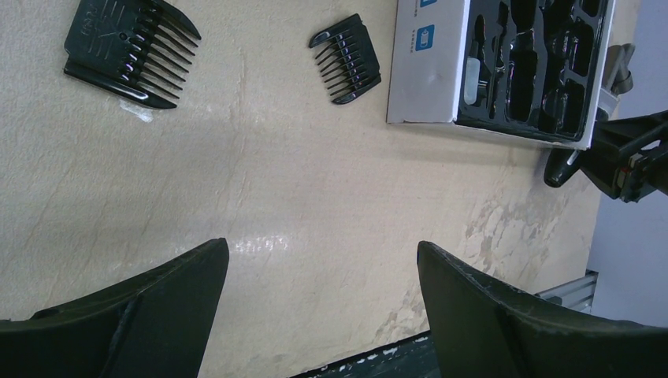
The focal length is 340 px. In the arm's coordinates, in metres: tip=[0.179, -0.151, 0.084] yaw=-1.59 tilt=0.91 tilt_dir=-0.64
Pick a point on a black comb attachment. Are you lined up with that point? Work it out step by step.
Black comb attachment: at (346, 59)
Going straight down, the gripper lands at: (249, 215)
Offset right in the image ≈ 0.066 m
Offset up in the image ≈ 0.100 m
Image right, in the arm's axes = (cos(yaw), sin(yaw)) = (cos(-1.59), sin(-1.59)) = (-0.019, -1.000)
Image up, in the arm's axes = (-sin(yaw), cos(yaw)) = (1.000, -0.019)
Move = offset right × image right + offset up × image up = 0.066 × (-0.019, -1.000) + 0.100 × (1.000, -0.019) = (0.099, -0.068) m
Target = tip + move = (0.179, -0.151) + (0.099, -0.068) = (0.278, -0.219) m
Distance to move = √(0.099² + (-0.068)²) = 0.120 m
Lined up (within 0.02 m)? 0.120 ≥ 0.02, so no
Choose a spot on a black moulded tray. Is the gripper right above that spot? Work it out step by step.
Black moulded tray: at (534, 38)
Going straight down, the gripper lands at: (249, 215)
Offset right in the image ≈ 0.237 m
Offset up in the image ≈ 0.137 m
Image right, in the arm's axes = (cos(yaw), sin(yaw)) = (cos(-1.59), sin(-1.59)) = (-0.019, -1.000)
Image up, in the arm's axes = (-sin(yaw), cos(yaw)) = (1.000, -0.019)
Move = offset right × image right + offset up × image up = 0.237 × (-0.019, -1.000) + 0.137 × (1.000, -0.019) = (0.132, -0.240) m
Target = tip + move = (0.179, -0.151) + (0.132, -0.240) = (0.311, -0.391) m
Distance to move = √(0.132² + (-0.240)²) = 0.274 m
Lined up (within 0.02 m)? 0.274 ≥ 0.02, so no
